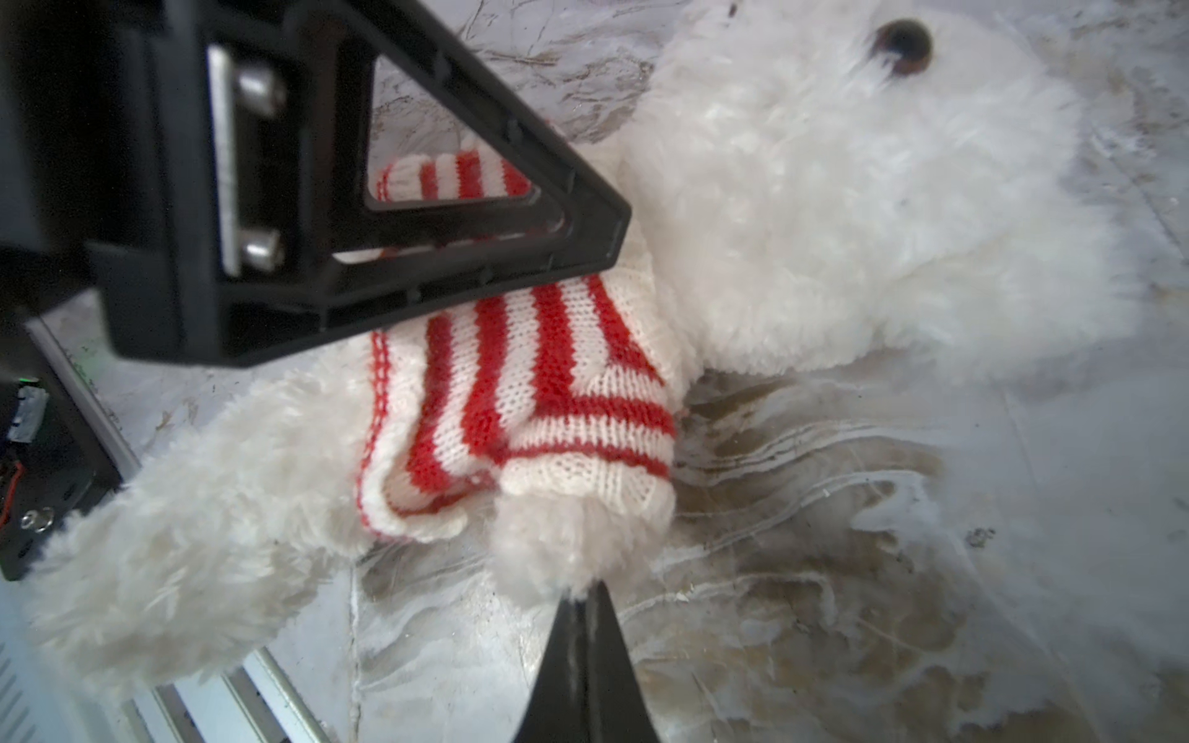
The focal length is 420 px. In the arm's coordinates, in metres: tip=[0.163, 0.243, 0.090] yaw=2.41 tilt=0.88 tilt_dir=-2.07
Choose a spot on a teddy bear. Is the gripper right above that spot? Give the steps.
Teddy bear: pixel (840, 156)
Spot straight below the gripper: (633, 580)
Gap right in the picture ≈ 0.071 m
Gap up in the picture ≈ 0.097 m
Picture right, in the arm's axes = (cos(yaw), sin(yaw)) = (cos(2.41), sin(2.41)) = (-0.744, 0.668)
Picture up, in the arm's axes = (-sin(yaw), cos(yaw)) = (-0.668, -0.744)
Move = gap right * picture right + gap up * picture up = 0.071 * (-0.744, 0.668) + 0.097 * (-0.668, -0.744) = (-0.118, -0.025) m
Goal = tip + move = (0.163, 0.243) + (-0.118, -0.025) = (0.045, 0.218) m
Distance to move = sqrt((-0.118)^2 + (-0.025)^2) = 0.121 m
Lined up (within 0.02 m)? 0.121 >= 0.02, so no
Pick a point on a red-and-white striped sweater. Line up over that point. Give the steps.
Red-and-white striped sweater: pixel (526, 400)
Spot straight below the gripper: (633, 580)
Gap right in the picture ≈ -0.009 m
Gap up in the picture ≈ 0.042 m
Picture right, in the arm's axes = (cos(yaw), sin(yaw)) = (cos(2.41), sin(2.41)) = (-0.744, 0.668)
Picture up, in the arm's axes = (-sin(yaw), cos(yaw)) = (-0.668, -0.744)
Move = gap right * picture right + gap up * picture up = -0.009 * (-0.744, 0.668) + 0.042 * (-0.668, -0.744) = (-0.021, -0.037) m
Goal = tip + move = (0.163, 0.243) + (-0.021, -0.037) = (0.142, 0.206) m
Distance to move = sqrt((-0.021)^2 + (-0.037)^2) = 0.043 m
Lined up to begin with (within 0.02 m)? 0.043 >= 0.02, so no
